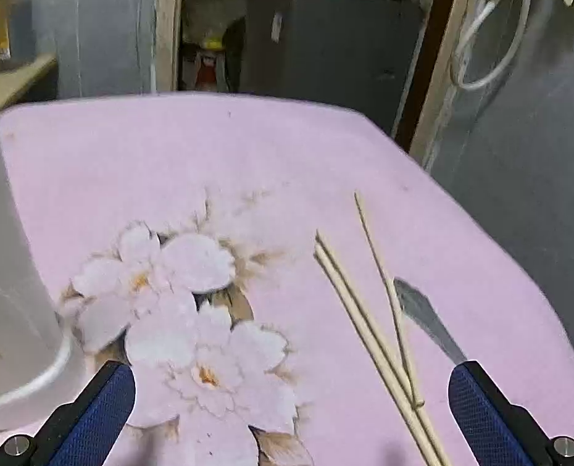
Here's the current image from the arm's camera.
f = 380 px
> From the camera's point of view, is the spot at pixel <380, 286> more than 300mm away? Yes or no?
No.
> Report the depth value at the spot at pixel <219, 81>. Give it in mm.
Looks like 1670mm.
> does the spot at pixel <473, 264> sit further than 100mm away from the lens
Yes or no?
Yes.
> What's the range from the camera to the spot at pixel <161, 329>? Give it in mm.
It's about 182mm away.
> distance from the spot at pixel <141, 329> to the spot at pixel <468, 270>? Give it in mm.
220mm or so.
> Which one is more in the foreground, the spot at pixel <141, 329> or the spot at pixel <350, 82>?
It's the spot at pixel <141, 329>.
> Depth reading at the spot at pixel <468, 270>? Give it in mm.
The depth is 252mm.
